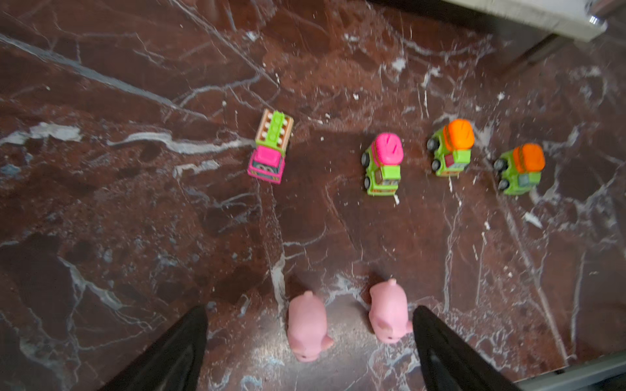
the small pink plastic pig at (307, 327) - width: 0.03 meters
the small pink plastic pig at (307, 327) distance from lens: 0.16 meters
